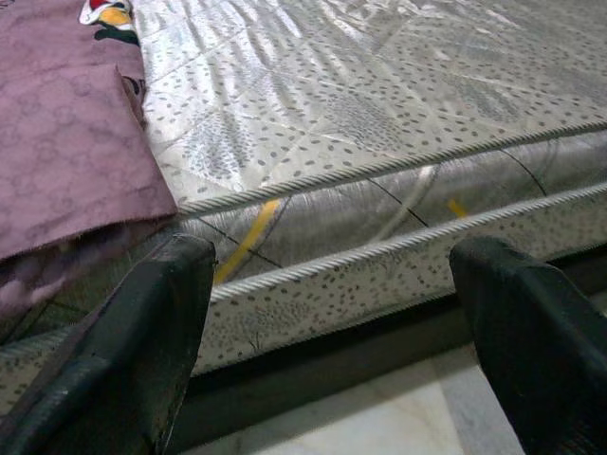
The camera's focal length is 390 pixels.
more remote of the mattress edge piping at (380,170) and the spot at (328,92) - the spot at (328,92)
Euclidean the mattress edge piping at (380,170)–the spot at (214,103) - 18.9cm
the spot at (354,171) vs the spot at (214,103) farther - the spot at (214,103)
